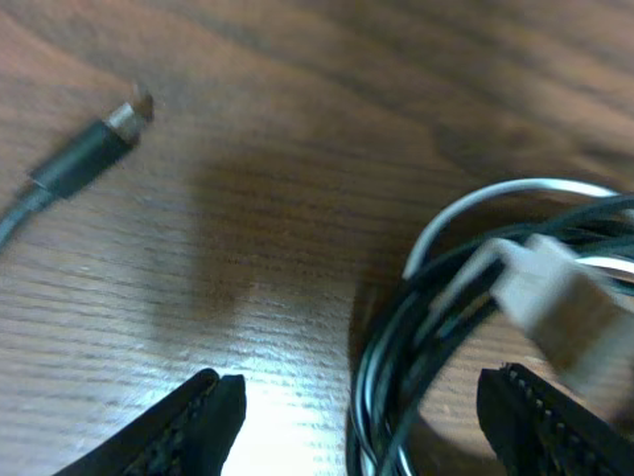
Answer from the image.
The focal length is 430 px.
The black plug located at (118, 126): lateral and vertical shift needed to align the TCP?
5.9 cm to the left, then 5.1 cm up

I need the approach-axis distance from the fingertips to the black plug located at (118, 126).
approx. 3.7 cm

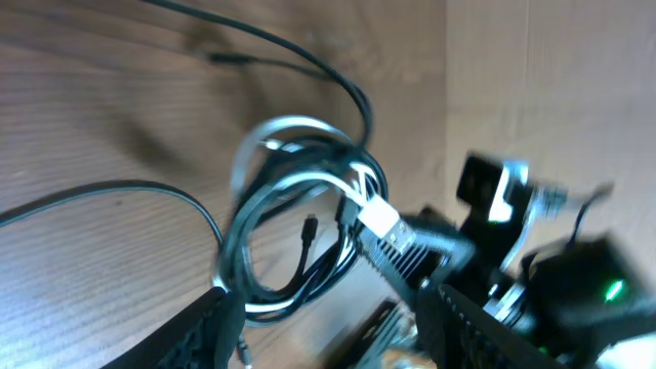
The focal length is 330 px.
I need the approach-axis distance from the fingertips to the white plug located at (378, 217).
approx. 10.8 cm

